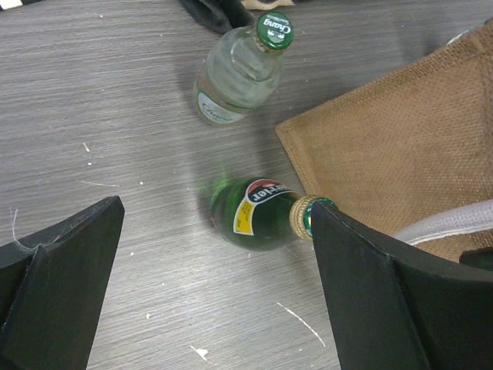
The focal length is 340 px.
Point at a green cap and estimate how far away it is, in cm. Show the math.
Pixel: (274, 31)
Endpoints: (275, 12), (275, 50)
Span in the image = 50 - 12 = 38 px
Real span ≈ 2.6 cm
Depth = focal length × real span / span in the image = 340 × 2.6 / 38 = 23.3 cm
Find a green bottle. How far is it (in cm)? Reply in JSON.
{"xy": [259, 214], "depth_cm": 24.5}
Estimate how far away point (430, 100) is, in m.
0.210
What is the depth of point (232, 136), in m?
0.382
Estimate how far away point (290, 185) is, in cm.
39.2
